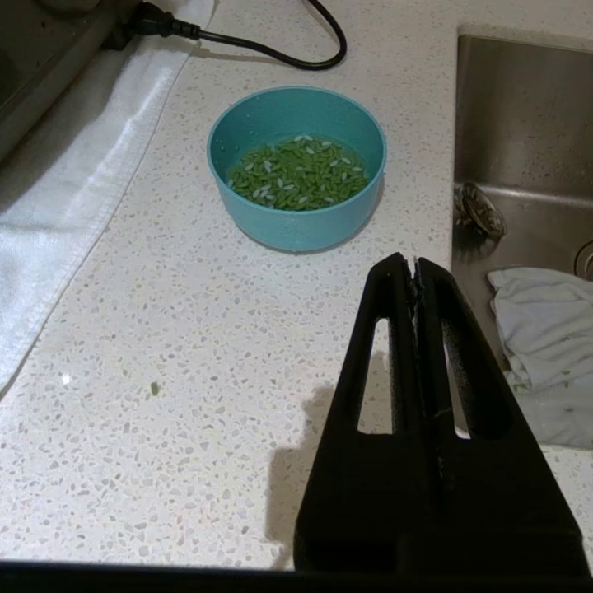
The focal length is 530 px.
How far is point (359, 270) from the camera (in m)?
0.342
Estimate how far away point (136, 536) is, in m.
0.251
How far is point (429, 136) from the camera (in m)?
0.402
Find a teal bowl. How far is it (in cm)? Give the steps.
Position in the image: (287, 112)
Opposite edges: (296, 86), (296, 251)
Span in the image = 251 - 86 = 165 px
Real span: about 10.6 cm
Depth = focal length * real span / span in the image = 530 * 10.6 / 165 = 34.0 cm
